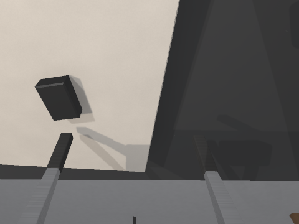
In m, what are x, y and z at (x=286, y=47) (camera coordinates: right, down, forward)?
(0.112, -0.054, 0.165)

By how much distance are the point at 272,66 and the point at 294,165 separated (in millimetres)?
174

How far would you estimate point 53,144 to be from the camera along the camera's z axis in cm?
16.4

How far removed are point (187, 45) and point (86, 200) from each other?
238.7 centimetres

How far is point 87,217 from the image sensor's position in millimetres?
2404

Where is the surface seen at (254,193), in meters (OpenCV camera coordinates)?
(1.144, 0.900, 2.157)

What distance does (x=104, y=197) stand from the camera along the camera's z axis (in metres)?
2.085

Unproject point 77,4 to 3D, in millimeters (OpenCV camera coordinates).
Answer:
(-40, -59, 97)

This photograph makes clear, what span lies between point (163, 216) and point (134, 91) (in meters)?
2.704

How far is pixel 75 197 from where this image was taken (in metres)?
2.069

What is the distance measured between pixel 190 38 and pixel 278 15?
0.064m

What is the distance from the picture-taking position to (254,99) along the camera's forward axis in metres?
0.197

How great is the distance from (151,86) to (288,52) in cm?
12.4

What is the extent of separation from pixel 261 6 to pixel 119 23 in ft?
0.356

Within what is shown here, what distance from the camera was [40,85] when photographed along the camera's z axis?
0.372 feet

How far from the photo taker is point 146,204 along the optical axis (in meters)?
2.235

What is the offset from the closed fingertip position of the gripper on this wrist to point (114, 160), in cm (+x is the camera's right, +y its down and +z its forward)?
(-2.2, 2.9, 3.7)

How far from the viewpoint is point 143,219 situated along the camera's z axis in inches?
98.08

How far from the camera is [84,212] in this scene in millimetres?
2308
